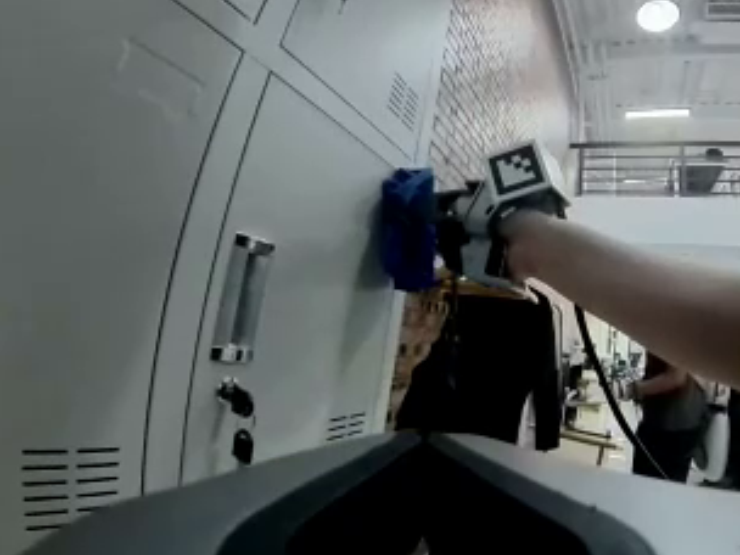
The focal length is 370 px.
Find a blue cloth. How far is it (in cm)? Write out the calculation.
Location: (407, 247)
Opposite edges: (408, 171), (408, 290)
Size in the image = 290 - 171 = 119 px
Real size ~ 15.4 cm
Depth = focal length * real size / size in the image = 370 * 15.4 / 119 = 47.9 cm
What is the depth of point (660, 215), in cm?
427.5
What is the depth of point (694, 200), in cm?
408.4
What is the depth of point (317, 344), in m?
0.367
